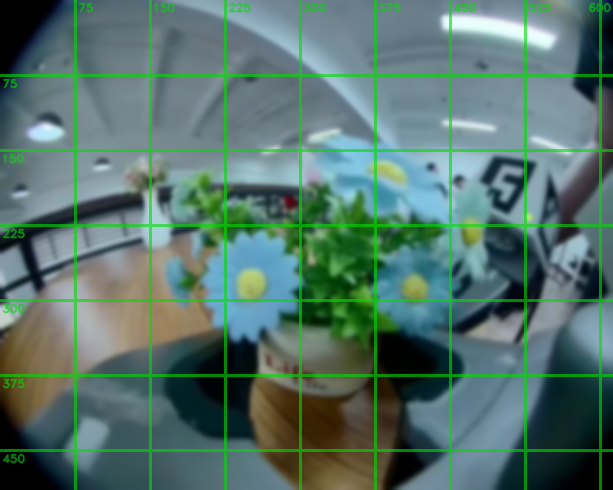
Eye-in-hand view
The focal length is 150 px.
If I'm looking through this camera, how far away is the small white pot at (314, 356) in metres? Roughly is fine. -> 0.08 meters.
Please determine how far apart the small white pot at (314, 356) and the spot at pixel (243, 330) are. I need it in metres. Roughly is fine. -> Close to 0.05 meters.
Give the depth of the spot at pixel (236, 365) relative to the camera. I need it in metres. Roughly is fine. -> Roughly 0.07 meters from the viewpoint.
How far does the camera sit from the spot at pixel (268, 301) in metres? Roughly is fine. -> Roughly 0.07 meters from the viewpoint.
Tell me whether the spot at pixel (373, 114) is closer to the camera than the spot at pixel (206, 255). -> no
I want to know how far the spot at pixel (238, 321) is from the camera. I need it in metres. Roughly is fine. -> Close to 0.07 meters.
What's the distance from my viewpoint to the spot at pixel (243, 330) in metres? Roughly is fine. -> About 0.07 meters from the camera.
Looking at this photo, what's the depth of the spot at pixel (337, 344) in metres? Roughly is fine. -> About 0.08 meters from the camera.
